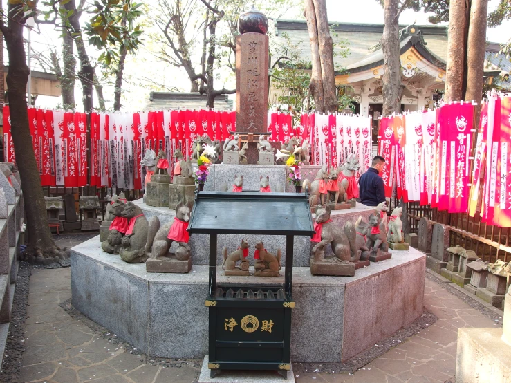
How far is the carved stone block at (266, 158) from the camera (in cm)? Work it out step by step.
Opposite edges: (258, 157), (274, 157)
Actual span ≈ 30.3 cm
Apparent span = 274 - 258 = 16 px
Focal length ≈ 410 px
Distance from the camera = focal length * actual span / apparent span = 410 * 30.3 / 16 = 776.4 cm
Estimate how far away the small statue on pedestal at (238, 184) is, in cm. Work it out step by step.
Opposite edges: (238, 175), (237, 192)
Actual span ≈ 26.7 cm
Apparent span = sqrt((238 - 237)^2 + (192 - 175)^2) = 17 px
Distance from the camera = focal length * actual span / apparent span = 410 * 26.7 / 17 = 643.9 cm
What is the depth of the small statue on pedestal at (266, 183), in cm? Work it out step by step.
Opposite edges: (266, 175), (266, 192)
Actual span ≈ 27.4 cm
Apparent span = 192 - 175 = 17 px
Distance from the camera = focal length * actual span / apparent span = 410 * 27.4 / 17 = 660.8 cm
